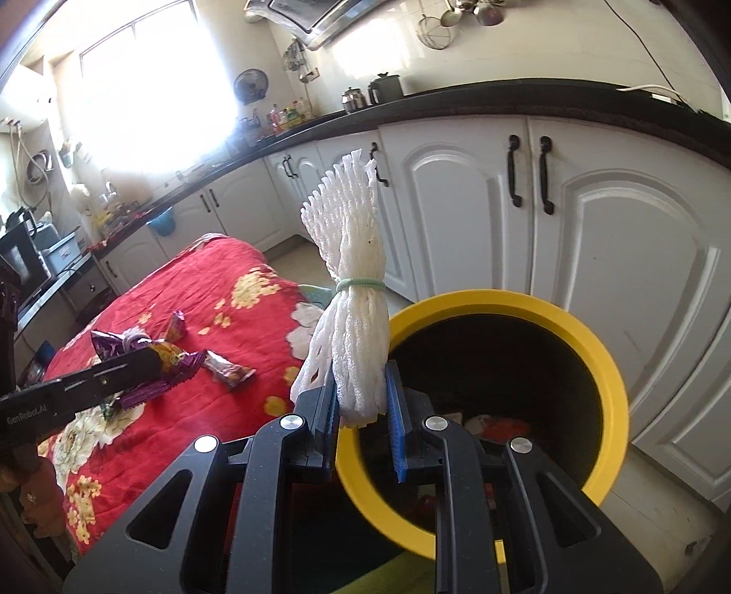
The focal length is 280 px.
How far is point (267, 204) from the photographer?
1.65 m

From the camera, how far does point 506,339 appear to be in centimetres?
29.5

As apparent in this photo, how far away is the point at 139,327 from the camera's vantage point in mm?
392

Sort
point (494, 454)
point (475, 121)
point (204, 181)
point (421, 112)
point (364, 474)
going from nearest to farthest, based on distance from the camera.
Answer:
point (494, 454) < point (364, 474) < point (475, 121) < point (421, 112) < point (204, 181)

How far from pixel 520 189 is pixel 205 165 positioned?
83.39 inches

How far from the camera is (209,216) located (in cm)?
147.6

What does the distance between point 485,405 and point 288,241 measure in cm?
171.3

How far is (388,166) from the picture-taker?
2.169 feet

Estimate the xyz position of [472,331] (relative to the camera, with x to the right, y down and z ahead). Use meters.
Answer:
(0.126, 0.037, 0.306)

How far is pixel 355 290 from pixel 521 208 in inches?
16.66

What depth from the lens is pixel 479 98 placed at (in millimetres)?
329

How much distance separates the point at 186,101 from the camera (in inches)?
56.21

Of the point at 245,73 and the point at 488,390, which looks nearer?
the point at 488,390

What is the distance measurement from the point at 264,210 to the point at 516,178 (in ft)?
5.26

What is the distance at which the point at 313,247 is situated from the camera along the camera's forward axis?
1.73 m

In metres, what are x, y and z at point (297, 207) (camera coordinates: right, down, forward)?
(-0.376, -0.522, 1.500)

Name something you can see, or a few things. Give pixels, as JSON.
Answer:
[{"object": "yellow bin", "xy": [603, 366]}]

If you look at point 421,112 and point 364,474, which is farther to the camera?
point 421,112
